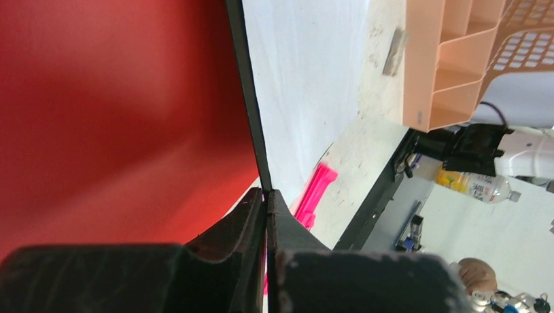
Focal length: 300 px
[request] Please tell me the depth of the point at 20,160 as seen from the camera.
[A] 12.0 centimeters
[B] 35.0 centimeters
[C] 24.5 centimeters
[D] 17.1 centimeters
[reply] [A] 12.0 centimeters
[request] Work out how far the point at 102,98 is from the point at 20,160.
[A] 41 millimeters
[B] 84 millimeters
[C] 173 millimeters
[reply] [A] 41 millimeters
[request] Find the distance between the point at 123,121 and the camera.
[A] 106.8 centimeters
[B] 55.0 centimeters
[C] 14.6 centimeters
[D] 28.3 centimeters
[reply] [C] 14.6 centimeters
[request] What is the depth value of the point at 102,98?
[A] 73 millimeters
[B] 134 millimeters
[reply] [B] 134 millimeters
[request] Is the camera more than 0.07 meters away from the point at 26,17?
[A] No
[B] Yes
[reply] [B] Yes
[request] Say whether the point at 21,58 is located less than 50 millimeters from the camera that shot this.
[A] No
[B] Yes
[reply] [A] No
